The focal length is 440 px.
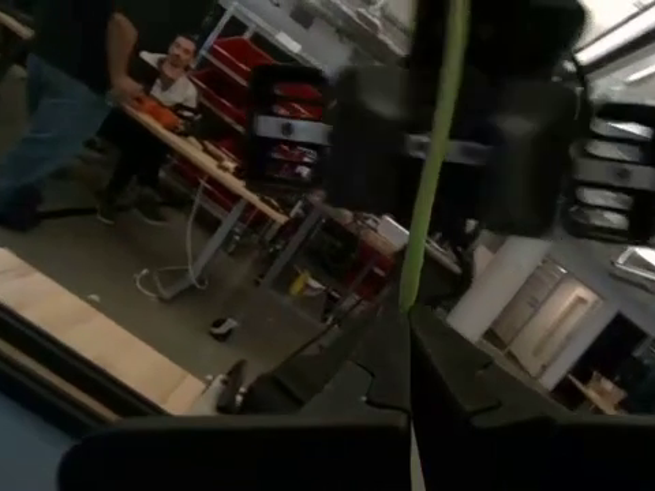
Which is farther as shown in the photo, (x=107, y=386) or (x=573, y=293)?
(x=573, y=293)

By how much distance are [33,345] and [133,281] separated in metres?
2.109

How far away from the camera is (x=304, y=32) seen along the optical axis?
4.421m

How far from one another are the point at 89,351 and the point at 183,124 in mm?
2429

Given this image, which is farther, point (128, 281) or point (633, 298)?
point (633, 298)

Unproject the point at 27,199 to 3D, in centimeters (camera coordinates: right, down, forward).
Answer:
(-141.7, -21.7, 222.8)

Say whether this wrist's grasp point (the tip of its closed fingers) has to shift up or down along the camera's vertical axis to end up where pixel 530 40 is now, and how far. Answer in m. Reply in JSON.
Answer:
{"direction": "up", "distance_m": 0.111}

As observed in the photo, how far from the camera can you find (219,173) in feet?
7.965

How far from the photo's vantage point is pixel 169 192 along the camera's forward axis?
367.6 cm

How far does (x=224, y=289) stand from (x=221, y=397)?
2565 millimetres

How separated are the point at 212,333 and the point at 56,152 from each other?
3.683 feet

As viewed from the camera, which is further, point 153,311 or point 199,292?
point 199,292

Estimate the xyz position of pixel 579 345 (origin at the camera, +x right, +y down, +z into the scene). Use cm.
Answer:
(266.7, 106.4, 442.2)

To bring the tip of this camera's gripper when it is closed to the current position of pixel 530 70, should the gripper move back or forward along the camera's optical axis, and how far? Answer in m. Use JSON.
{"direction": "forward", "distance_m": 0.084}

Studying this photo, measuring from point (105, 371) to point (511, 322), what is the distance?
15.817 ft

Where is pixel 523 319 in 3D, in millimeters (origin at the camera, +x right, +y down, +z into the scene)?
(2148, 816, 4648)

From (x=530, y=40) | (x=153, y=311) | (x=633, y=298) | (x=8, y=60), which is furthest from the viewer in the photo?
(x=633, y=298)

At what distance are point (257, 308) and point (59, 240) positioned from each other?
1225mm

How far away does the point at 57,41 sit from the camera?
190.6 centimetres

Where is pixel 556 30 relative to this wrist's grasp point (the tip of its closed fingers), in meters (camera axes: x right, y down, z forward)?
(0.079, -0.114, 0.076)

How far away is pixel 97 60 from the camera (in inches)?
76.52

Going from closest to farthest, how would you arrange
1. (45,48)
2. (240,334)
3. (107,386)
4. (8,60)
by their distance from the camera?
(107,386), (45,48), (240,334), (8,60)

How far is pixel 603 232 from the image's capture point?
0.180 m

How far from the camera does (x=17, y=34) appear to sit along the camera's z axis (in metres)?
2.453

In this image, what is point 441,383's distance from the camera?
0.067 m

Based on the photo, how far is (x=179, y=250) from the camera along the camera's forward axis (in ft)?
10.373

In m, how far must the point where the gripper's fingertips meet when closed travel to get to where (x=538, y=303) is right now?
5.079
